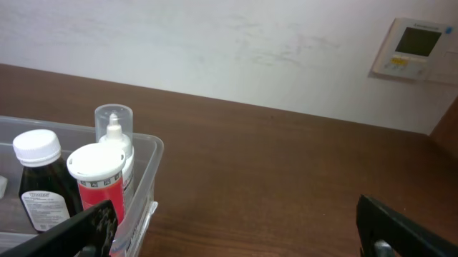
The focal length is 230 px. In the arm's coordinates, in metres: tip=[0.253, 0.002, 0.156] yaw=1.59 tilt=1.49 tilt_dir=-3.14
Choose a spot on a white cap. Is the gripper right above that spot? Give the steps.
White cap: at (36, 143)
Where the gripper would land: below the picture
Error right in the picture ≈ -0.150 m
Error up in the picture ≈ 0.092 m
Picture right, in the arm's axes = (cos(yaw), sin(yaw)) = (cos(1.59), sin(1.59)) = (-0.019, 1.000)
Picture up, in the arm's axes = (-sin(yaw), cos(yaw)) = (-1.000, -0.019)
Move = error right × picture right + error up × picture up = -0.150 × (-0.019, 1.000) + 0.092 × (-1.000, -0.019) = (-0.089, -0.152) m
Goal = tip + move = (0.253, 0.002) + (-0.089, -0.152) = (0.164, -0.150) m
Distance to move = √((-0.089)² + (-0.152)²) = 0.176 m
Lined up (within 0.02 m)? 0.176 ≥ 0.02, so no
